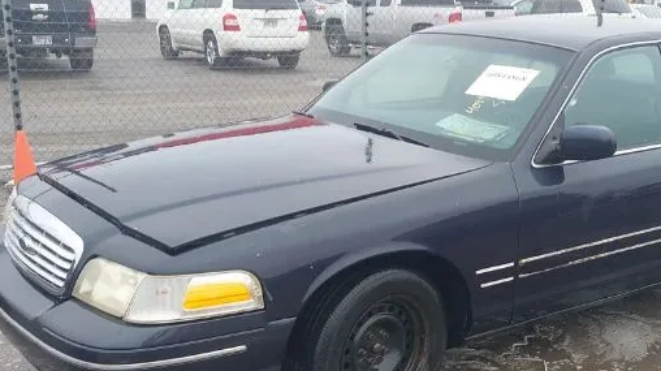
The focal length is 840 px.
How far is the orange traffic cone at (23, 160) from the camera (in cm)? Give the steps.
Opposite edges: (23, 129), (23, 180)
Real span ~ 33.9 cm
Apparent span = 180 - 129 = 51 px
Depth = focal length * real span / apparent span = 840 * 33.9 / 51 = 558.4 cm
